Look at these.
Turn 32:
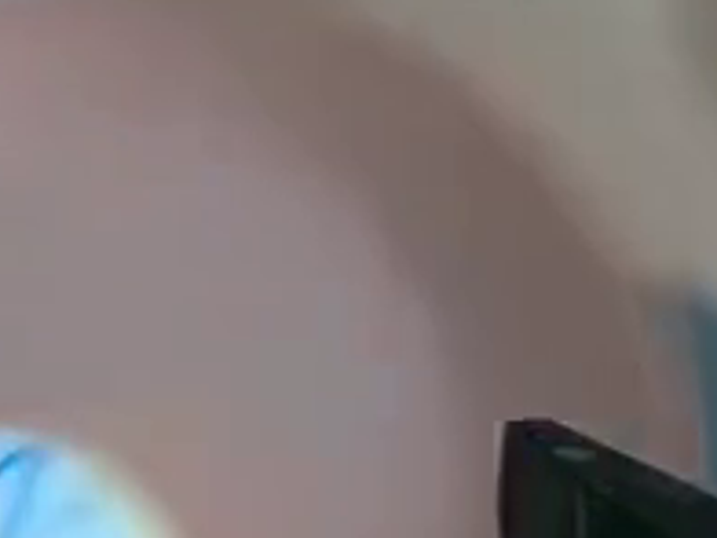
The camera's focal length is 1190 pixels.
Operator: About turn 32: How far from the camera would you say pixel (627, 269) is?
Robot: roughly 25.4 centimetres
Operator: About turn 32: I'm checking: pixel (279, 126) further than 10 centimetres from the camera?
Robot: yes
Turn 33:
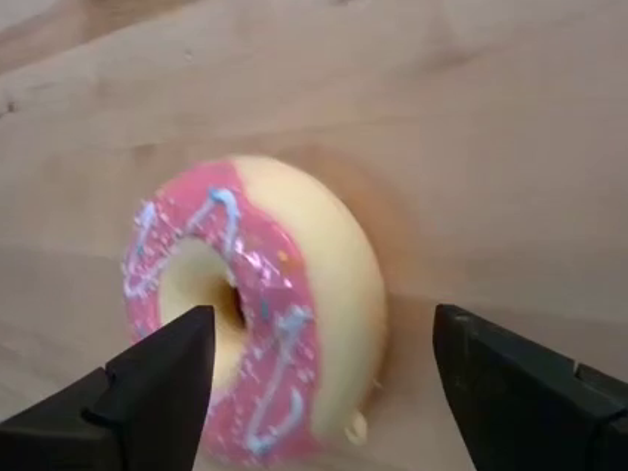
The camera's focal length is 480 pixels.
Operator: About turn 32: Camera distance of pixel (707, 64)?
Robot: roughly 26.9 centimetres
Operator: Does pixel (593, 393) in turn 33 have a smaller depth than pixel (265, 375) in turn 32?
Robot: yes
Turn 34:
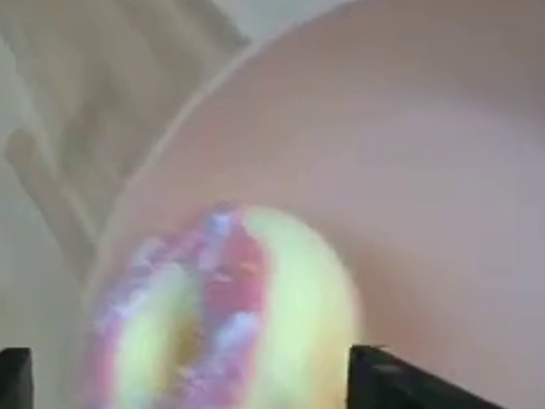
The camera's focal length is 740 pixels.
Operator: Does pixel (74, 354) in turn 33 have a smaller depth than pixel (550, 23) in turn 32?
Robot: yes
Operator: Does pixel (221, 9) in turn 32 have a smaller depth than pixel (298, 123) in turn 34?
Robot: no
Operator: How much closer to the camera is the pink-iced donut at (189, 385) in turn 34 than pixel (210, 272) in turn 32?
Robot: 9.2 centimetres
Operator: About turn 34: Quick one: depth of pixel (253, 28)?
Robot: roughly 22.5 centimetres
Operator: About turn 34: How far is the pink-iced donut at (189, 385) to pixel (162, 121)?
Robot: roughly 11.5 centimetres
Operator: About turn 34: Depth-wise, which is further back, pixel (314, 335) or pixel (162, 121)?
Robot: pixel (162, 121)
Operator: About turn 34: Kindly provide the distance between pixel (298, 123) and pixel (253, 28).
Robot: roughly 5.9 centimetres
